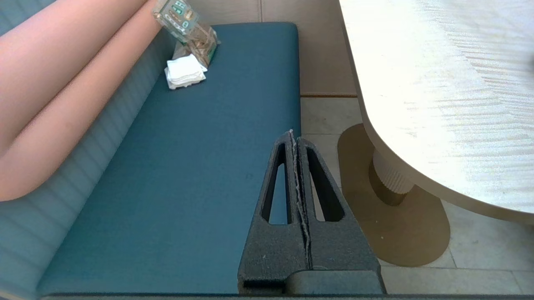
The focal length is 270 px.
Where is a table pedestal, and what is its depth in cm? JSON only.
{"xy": [399, 211], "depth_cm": 117.4}
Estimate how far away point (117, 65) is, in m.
0.78
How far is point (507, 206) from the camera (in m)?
0.29
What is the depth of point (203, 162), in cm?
78.3
